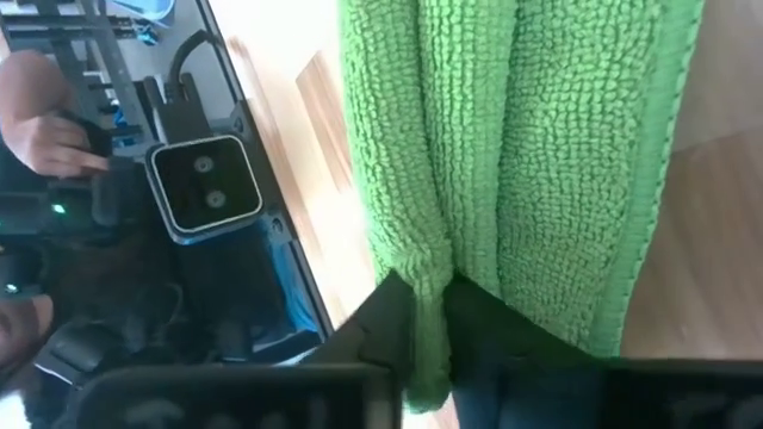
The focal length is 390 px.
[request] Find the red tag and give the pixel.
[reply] Red tag not visible.
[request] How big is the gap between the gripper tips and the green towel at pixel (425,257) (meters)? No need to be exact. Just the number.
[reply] 0.02
